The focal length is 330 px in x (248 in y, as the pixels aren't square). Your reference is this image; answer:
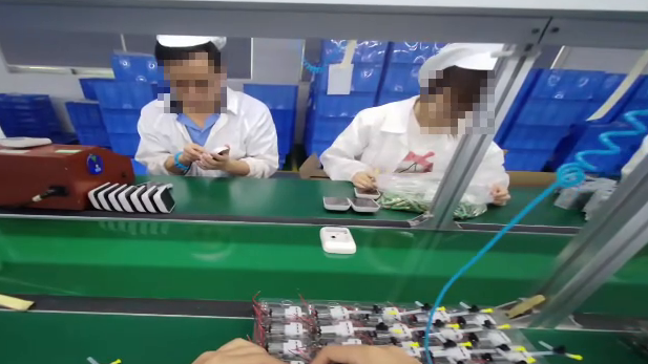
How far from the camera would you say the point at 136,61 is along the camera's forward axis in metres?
3.44

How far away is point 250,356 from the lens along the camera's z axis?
252 mm

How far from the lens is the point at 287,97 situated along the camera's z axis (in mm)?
3594

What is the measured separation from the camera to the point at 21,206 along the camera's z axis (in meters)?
0.68

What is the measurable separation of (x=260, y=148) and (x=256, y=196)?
0.23 metres

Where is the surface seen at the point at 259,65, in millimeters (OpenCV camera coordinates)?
(-945, -2103, 5089)

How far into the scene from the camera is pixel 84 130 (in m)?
3.37

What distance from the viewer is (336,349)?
252 millimetres

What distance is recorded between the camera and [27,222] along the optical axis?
2.410 ft

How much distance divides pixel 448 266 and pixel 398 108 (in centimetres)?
63.4

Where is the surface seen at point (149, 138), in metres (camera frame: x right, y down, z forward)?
(-0.625, -0.211, 1.169)

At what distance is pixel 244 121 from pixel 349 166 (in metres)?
0.41

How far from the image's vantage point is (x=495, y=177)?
3.497ft

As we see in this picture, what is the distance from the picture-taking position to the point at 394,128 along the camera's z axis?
44.40 inches

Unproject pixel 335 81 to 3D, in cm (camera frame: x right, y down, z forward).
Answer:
(5.9, -105.1, 304.5)
